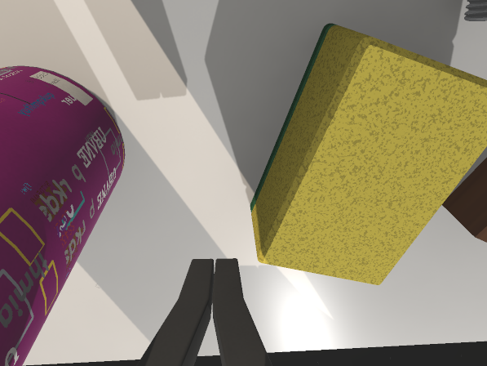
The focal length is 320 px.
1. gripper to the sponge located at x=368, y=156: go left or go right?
Right
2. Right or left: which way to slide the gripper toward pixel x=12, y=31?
Left
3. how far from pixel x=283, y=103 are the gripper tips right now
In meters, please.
0.08 meters
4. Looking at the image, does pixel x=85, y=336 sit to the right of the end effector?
Nope
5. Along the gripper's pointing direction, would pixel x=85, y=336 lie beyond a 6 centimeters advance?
Nope
